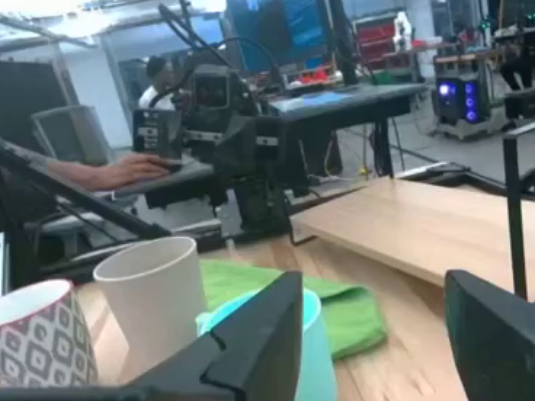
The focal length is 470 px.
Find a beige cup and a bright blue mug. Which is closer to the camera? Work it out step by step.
Beige cup: at (147, 278), depth ≈ 41.2 cm
Bright blue mug: at (316, 393), depth ≈ 30.6 cm
Comparison: 30.6 < 41.2
Answer: bright blue mug
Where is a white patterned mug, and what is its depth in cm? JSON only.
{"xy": [28, 329], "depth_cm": 38.2}
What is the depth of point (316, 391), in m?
0.306
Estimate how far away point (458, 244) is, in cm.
49.1
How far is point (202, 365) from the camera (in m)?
0.063
